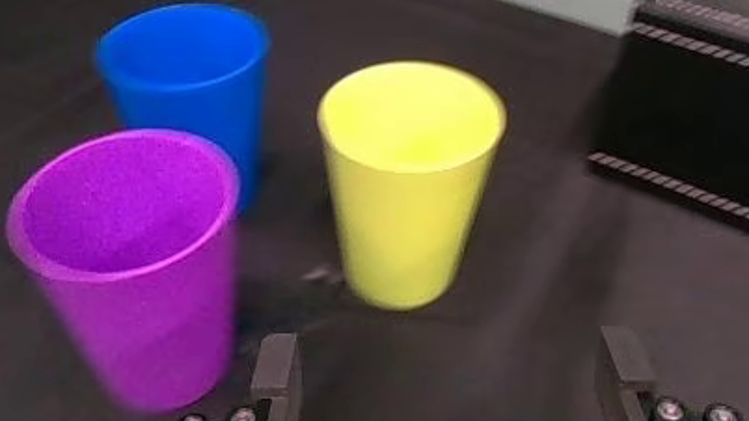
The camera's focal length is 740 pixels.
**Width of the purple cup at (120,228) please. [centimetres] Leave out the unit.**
5.9

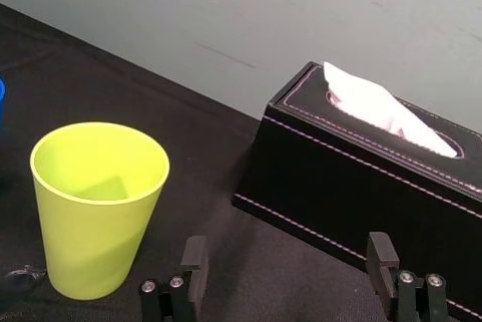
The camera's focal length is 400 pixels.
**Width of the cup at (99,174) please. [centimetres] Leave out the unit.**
5.5

